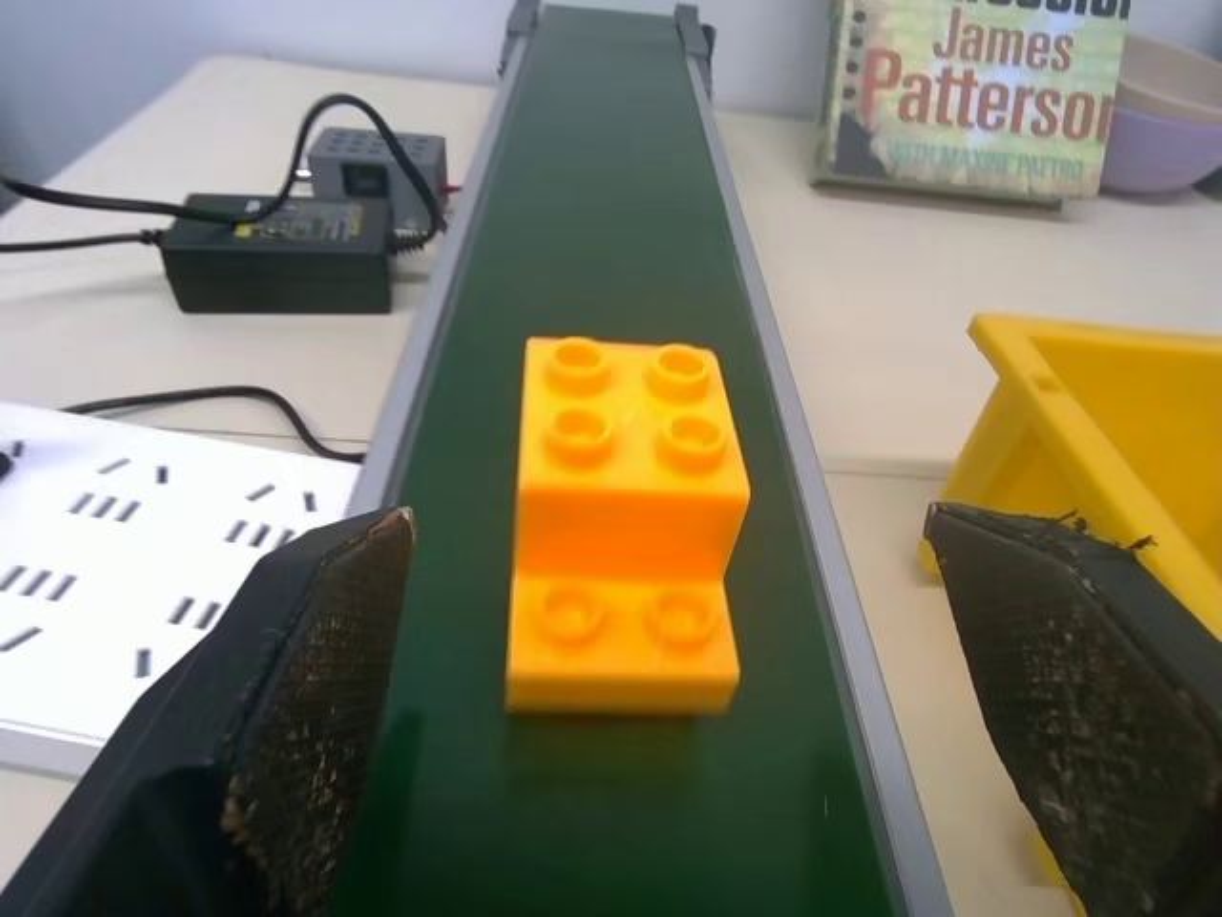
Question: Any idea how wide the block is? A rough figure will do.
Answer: 3 centimeters.

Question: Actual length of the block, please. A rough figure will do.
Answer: 6 centimeters.

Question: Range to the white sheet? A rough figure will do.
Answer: 19 centimeters.

